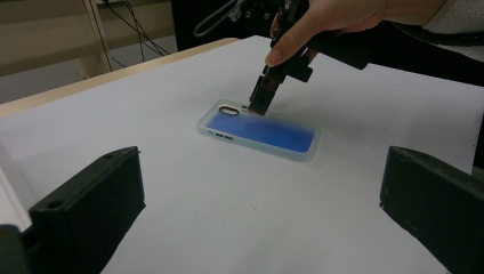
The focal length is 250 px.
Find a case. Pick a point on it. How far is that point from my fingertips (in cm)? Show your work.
Where the fingertips would meet: pixel (262, 153), depth ≈ 11.4 cm
Case: pixel (259, 134), depth ≈ 32.3 cm
Ahead = object depth - fingertip depth = 32.3 - 11.4 = 20.9 cm
Right of the fingertips ≈ 1.4 cm
Down from the fingertips ≈ -1.2 cm
Total distance = √(ahead² + right² + down²) = √(20.9² + 1.4² + (-1.2)²) = 21.0 cm
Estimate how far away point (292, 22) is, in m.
0.260
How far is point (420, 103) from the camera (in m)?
0.408
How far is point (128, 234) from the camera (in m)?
0.206
